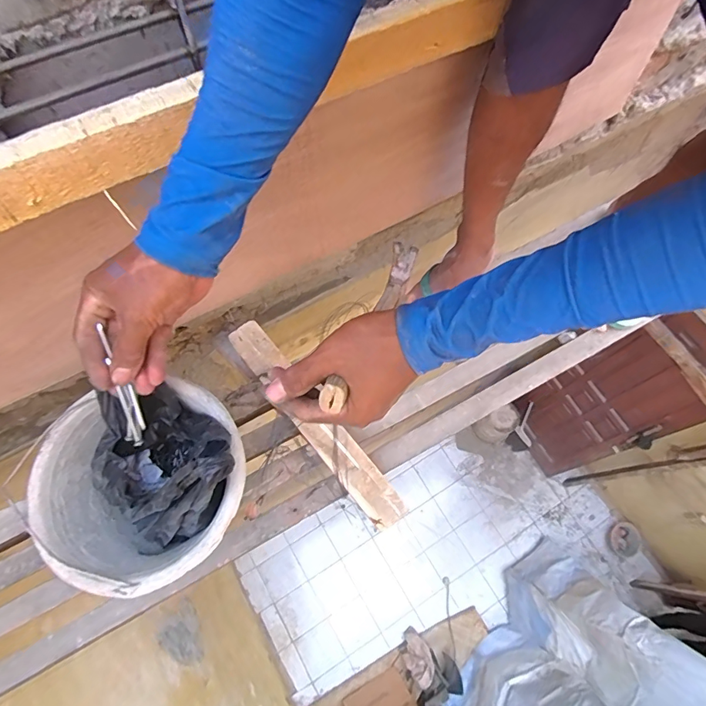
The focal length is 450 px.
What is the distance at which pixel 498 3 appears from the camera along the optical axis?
494 millimetres

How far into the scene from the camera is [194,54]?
1.392ft

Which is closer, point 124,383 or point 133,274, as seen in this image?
point 133,274

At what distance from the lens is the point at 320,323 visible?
3.712ft

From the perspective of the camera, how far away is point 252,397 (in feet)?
2.455

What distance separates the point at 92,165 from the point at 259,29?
0.673 feet

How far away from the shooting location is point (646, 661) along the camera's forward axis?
2.153m

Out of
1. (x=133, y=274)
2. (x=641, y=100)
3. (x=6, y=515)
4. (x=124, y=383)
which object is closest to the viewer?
(x=133, y=274)

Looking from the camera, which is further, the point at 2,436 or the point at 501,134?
the point at 2,436

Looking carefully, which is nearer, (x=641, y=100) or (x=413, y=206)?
(x=413, y=206)

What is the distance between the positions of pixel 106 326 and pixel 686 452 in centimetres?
281.1

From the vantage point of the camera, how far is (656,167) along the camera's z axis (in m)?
1.569

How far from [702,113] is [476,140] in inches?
52.70

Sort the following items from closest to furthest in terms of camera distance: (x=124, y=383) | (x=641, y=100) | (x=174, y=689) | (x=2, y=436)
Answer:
(x=124, y=383)
(x=2, y=436)
(x=641, y=100)
(x=174, y=689)

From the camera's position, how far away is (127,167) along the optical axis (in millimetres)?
418

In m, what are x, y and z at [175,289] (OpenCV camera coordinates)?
(-0.141, -0.050, 0.355)

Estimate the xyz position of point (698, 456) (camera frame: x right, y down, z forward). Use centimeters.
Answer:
(177.7, 53.0, 229.5)

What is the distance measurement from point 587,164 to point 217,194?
1.225 metres

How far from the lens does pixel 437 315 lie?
31.5 cm

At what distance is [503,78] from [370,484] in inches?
22.01

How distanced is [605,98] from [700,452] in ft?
7.148

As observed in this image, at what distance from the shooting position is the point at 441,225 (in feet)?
3.602

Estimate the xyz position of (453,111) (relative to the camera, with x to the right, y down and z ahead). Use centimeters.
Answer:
(14.3, -34.3, 63.5)
